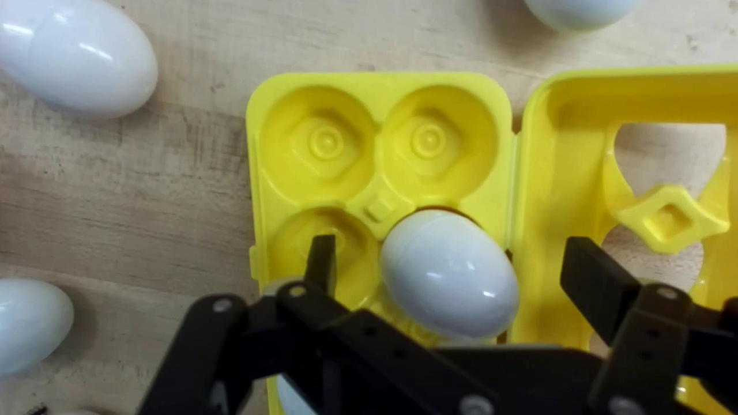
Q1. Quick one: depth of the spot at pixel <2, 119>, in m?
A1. Estimated at 0.192 meters.

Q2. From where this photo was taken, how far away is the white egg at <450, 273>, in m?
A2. That's 0.151 meters.

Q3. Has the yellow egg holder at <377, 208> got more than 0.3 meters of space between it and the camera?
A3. No.

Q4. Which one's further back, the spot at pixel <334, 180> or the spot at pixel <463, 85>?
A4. That's the spot at pixel <334, 180>.

